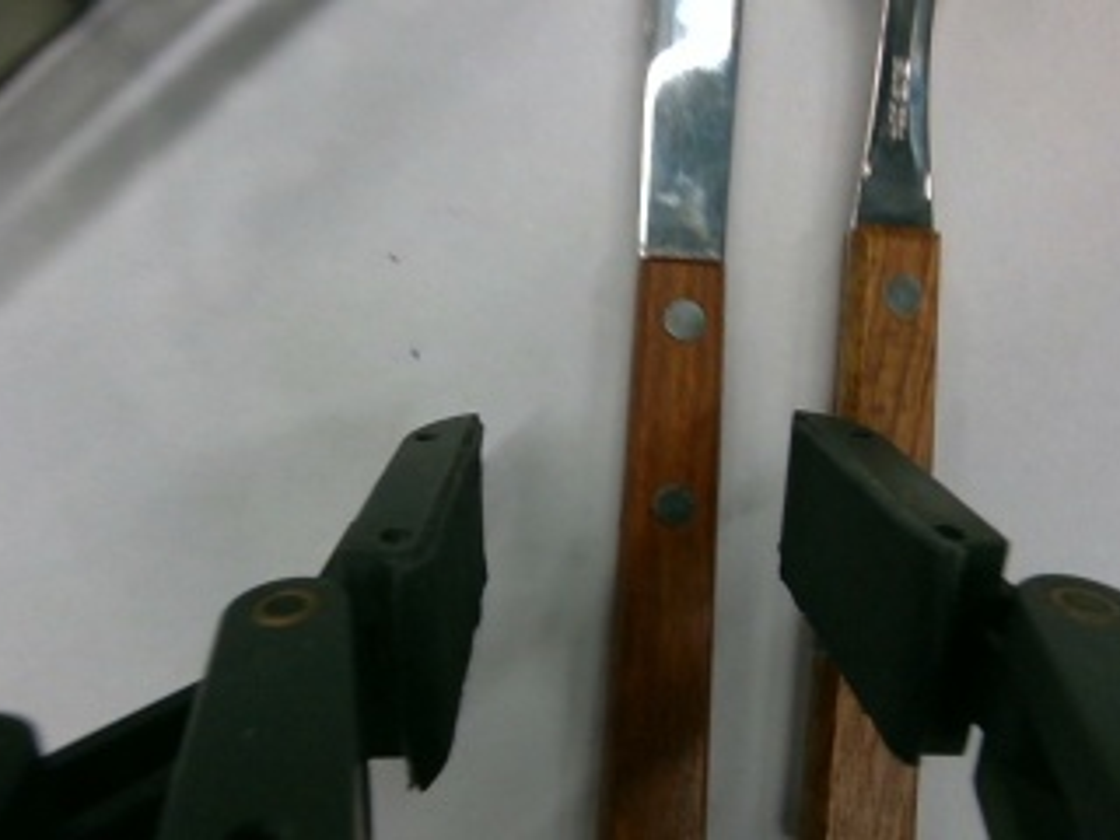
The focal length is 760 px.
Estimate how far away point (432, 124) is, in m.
0.12
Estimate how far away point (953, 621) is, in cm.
6.7
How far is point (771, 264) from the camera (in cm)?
12.2
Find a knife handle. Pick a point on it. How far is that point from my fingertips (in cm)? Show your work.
Where the fingertips would meet: pixel (638, 471), depth ≈ 11.4 cm
Knife handle: pixel (652, 803), depth ≈ 11.2 cm
Ahead = object depth − fingertip depth = 11.2 − 11.4 = -0.2 cm
Right of the fingertips ≈ 0.2 cm
Down from the fingertips ≈ 4.9 cm
Distance = √(ahead² + right² + down²) = √((-0.2)² + 0.2² + 4.9²) = 4.9 cm
